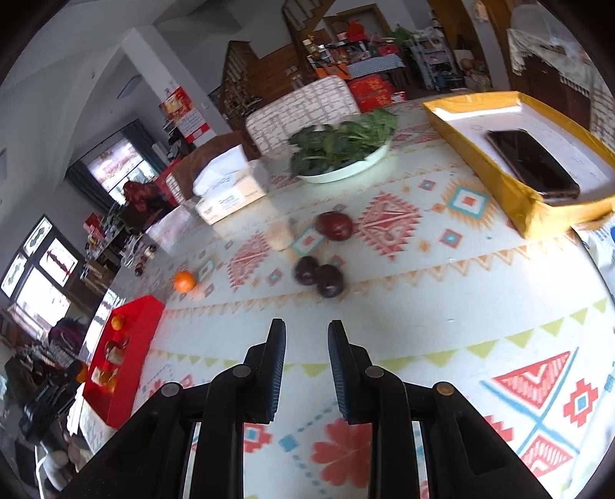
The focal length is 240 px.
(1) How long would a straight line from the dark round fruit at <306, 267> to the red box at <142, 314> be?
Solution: Best guess: 11.3 inches.
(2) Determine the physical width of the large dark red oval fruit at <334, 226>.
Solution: Probably around 1.1 inches.
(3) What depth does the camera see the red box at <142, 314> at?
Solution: About 12.1 inches from the camera.
